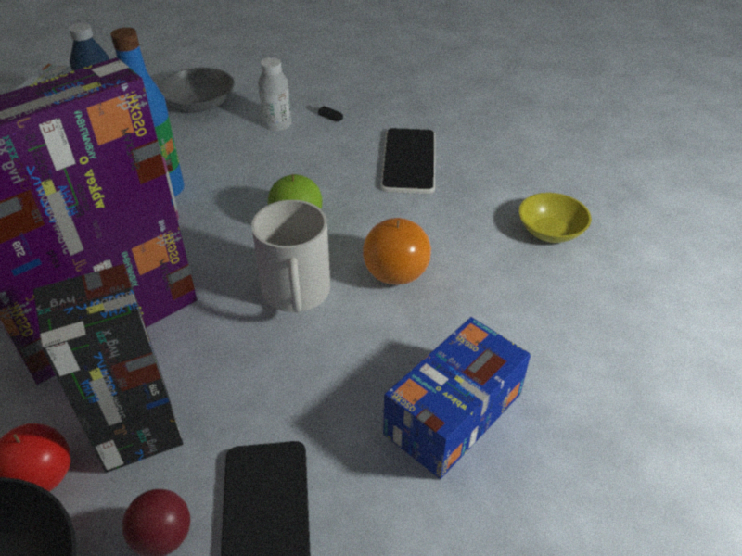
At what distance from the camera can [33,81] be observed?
1.07 meters

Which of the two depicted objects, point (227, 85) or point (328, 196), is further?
point (227, 85)

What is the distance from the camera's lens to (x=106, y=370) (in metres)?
0.58

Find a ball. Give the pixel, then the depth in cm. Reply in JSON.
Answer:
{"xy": [156, 523], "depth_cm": 57.2}

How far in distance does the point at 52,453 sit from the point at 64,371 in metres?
0.11

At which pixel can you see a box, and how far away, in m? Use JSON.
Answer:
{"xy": [454, 396], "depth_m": 0.646}

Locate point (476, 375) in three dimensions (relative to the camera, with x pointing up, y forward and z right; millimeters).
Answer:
(-94, 663, 101)

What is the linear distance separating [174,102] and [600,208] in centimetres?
67.2

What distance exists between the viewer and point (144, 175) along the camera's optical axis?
68.4 centimetres

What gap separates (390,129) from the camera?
1.09 meters

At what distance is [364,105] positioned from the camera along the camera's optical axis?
45.59 inches

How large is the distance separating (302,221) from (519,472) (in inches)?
14.74

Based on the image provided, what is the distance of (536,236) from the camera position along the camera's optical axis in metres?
0.90

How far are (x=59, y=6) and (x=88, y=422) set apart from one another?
3.786 ft

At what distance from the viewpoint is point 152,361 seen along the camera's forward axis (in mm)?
594

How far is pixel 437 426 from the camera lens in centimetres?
62.2

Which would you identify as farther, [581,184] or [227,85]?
[227,85]

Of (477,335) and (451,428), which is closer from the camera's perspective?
(451,428)

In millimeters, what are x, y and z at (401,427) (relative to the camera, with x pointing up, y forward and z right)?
(-143, 660, 29)
